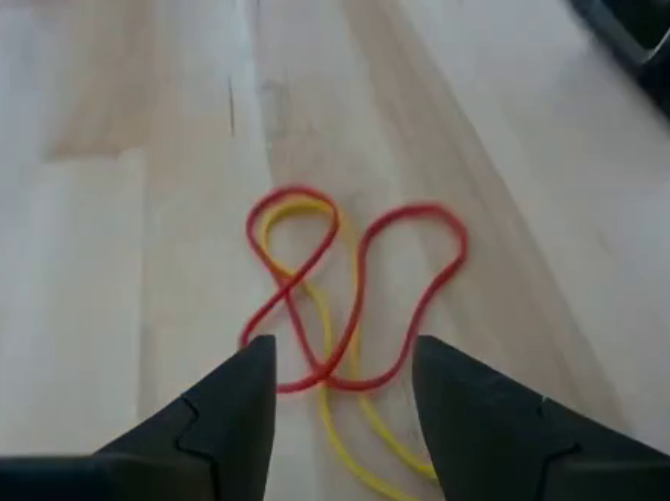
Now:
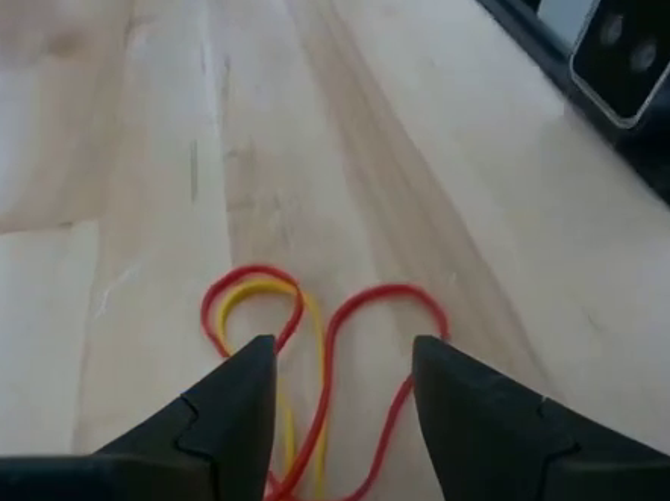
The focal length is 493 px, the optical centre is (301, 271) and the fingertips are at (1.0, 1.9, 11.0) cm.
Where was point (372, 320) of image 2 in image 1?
[400, 235]
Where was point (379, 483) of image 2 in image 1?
[407, 365]
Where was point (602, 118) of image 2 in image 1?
[622, 52]
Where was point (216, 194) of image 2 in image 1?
[253, 125]
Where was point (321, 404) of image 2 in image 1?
[356, 303]
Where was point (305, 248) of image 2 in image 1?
[339, 171]
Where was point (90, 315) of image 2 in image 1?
[145, 234]
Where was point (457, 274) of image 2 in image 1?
[479, 197]
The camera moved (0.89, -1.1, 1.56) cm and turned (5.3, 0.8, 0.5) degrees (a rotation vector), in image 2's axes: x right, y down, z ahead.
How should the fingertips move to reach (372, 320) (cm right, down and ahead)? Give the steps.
Match in image 1: (400, 235)
Lens distortion: small
Corrected for the turn = (400, 235) rotated by (-5.3, -0.8, -0.5) degrees = (392, 280)
Parallax in y = 280 − 320 = -40 px
Pixels from centre = 280 − 271 = 9 px
Depth = (focal length × move down − pixels from centre × move ahead) / parallax = (493 × (-1.1) − 9 × 1.56) / (-40) = (-542.3 − 14.04) / (-40) = -556.34 / (-40) = 13.9 cm
Right of the camera = (x − centre x) × depth / focal length = (372 − 301) × 13.9 / 493 = 2.0 cm
Down from the camera = (y − centre y) × depth / focal length = (320 − 271) × 13.9 / 493 = 1.4 cm
Offset = (right, down, depth) − fingertips = (2.0, 1.4, 13.9) − (1.0, 1.9, 11.0) = (1.0, -0.5, 2.9) cm
Between the fingers? no
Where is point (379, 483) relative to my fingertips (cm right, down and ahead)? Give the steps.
Match in image 1: (407, 365)
Lens distortion: small
Corrected for the turn = (407, 365) rotated by (-5.3, -0.8, -0.5) degrees = (403, 412)
Parallax in y = 412 − 483 = -71 px
Pixels from centre = 412 − 271 = 141 px
Depth = (focal length × move down − pixels from centre × move ahead) / parallax = (493 × (-1.1) − 141 × 1.56) / (-71) = (-542.3 − 219.96) / (-71) = -762.26 / (-71) = 10.7 cm
Right of the camera = (x − centre x) × depth / focal length = (379 − 301) × 10.7 / 493 = 1.7 cm
Down from the camera = (y − centre y) × depth / focal length = (483 − 271) × 10.7 / 493 = 4.6 cm
Offset = (right, down, depth) − fingertips = (1.7, 4.6, 10.7) − (1.0, 1.9, 11.0) = (0.7, 2.7, -0.3) cm
Between the fingers? no
